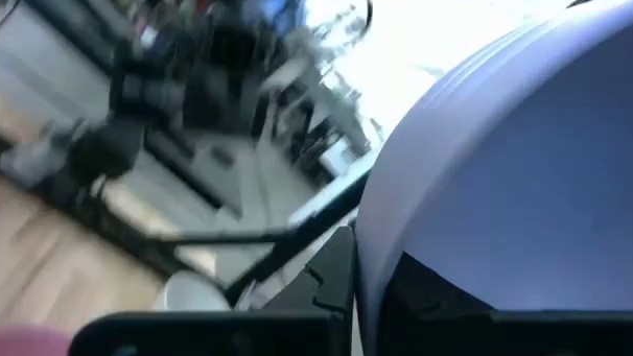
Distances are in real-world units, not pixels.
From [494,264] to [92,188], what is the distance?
2.037ft

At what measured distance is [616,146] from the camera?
0.395ft

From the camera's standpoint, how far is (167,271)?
0.644 m

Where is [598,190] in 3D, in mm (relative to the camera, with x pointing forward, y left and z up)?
(129, -112, -5)

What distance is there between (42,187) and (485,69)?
0.656 meters

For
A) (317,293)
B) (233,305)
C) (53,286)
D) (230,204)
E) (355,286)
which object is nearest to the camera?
(317,293)

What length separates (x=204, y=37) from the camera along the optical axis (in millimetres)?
298

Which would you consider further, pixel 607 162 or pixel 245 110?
pixel 245 110

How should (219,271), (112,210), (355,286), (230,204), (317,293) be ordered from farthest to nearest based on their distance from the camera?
(230,204) → (219,271) → (112,210) → (355,286) → (317,293)

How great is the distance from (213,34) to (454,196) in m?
0.261

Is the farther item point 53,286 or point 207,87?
point 53,286

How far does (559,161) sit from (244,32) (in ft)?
0.876

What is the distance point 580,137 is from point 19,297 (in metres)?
0.564

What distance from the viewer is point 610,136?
4.67 inches

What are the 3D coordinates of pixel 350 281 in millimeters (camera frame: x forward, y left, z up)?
(70, -7, -21)

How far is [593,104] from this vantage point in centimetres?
11.2

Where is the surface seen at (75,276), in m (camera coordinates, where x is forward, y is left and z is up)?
(0.494, 0.350, -0.143)

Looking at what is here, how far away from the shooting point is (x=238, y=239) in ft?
2.171

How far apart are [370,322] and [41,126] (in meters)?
0.803

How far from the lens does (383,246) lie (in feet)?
0.253

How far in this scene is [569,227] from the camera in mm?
135

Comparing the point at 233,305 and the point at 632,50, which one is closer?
the point at 632,50

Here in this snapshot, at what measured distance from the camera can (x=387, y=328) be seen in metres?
0.071
